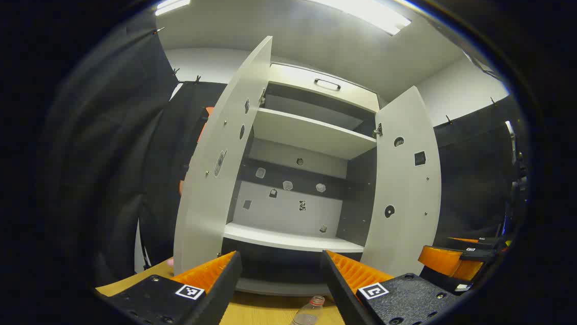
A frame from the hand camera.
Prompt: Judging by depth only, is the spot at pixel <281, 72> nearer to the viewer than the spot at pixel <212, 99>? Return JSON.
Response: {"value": true}

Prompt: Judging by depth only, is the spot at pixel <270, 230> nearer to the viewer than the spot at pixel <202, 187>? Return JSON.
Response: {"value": false}

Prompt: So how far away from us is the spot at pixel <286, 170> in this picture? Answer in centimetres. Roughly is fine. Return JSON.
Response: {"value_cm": 74}

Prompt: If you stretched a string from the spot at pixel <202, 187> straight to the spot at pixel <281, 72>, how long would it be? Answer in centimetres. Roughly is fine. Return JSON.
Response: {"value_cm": 59}

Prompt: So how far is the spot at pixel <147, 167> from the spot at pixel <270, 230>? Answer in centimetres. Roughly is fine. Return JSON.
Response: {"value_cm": 75}

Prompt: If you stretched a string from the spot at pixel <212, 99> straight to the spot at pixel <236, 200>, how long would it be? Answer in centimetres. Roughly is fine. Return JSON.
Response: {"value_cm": 77}

